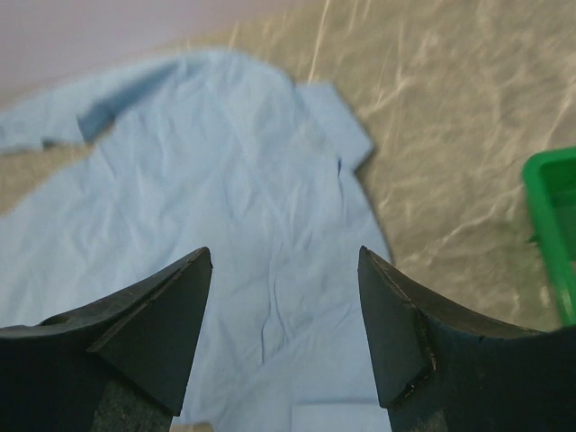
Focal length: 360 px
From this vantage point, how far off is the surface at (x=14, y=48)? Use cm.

about 58.9 cm

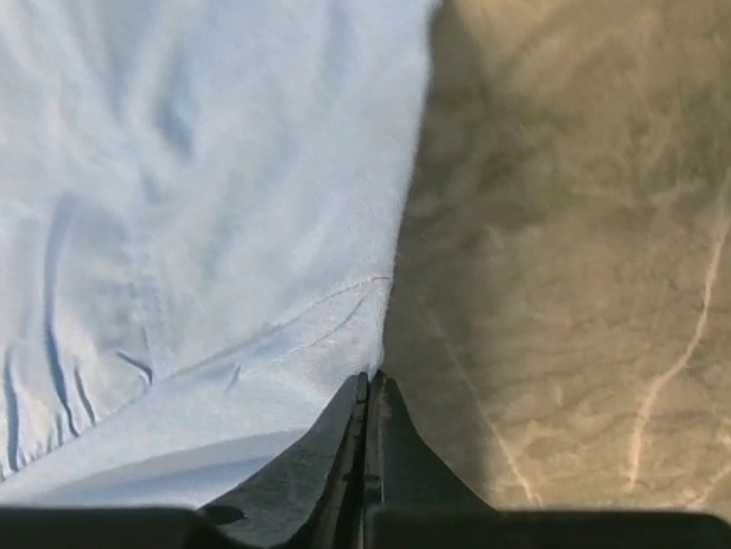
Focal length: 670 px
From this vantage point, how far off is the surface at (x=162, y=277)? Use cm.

about 23.0 cm

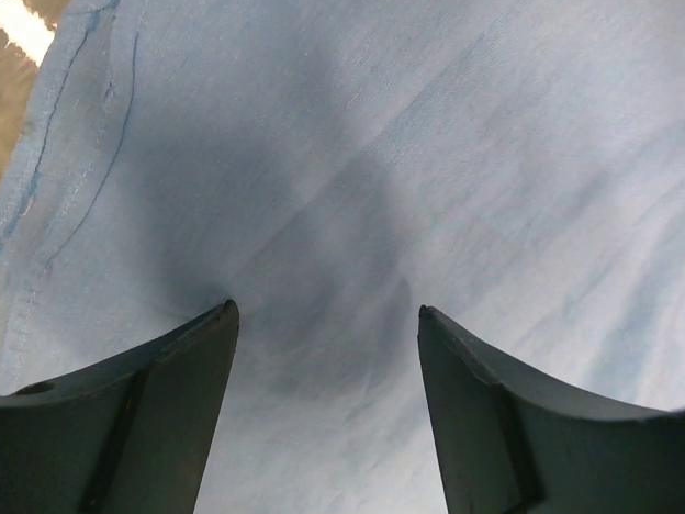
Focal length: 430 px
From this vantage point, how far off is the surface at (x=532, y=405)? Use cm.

about 6.6 cm

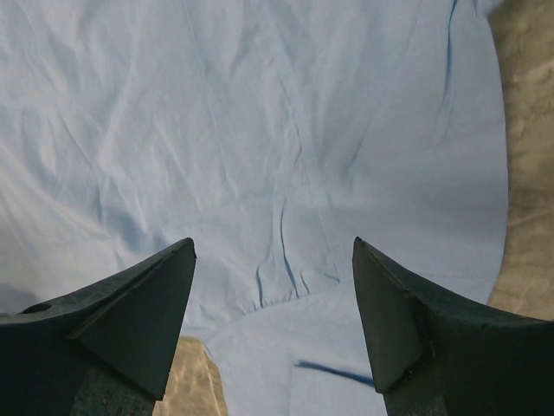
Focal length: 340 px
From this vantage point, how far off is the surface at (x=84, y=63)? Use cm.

about 26.0 cm

